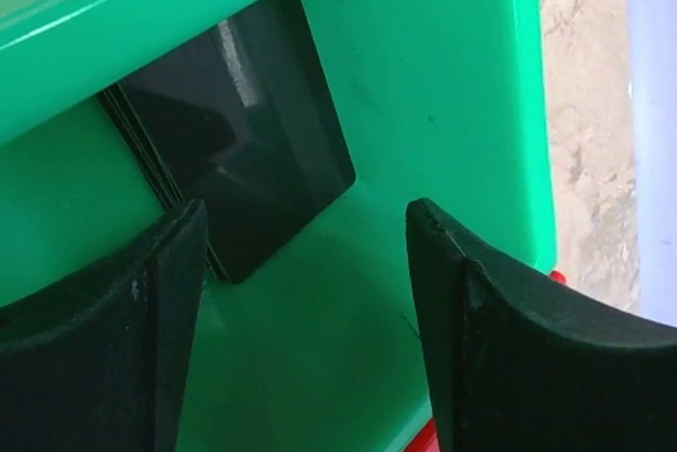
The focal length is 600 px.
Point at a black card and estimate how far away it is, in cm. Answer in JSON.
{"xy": [248, 138], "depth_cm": 17.0}
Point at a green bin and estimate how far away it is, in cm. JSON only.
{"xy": [452, 2], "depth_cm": 12.3}
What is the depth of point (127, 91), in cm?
14.4
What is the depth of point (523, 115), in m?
0.129
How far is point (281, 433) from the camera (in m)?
0.139
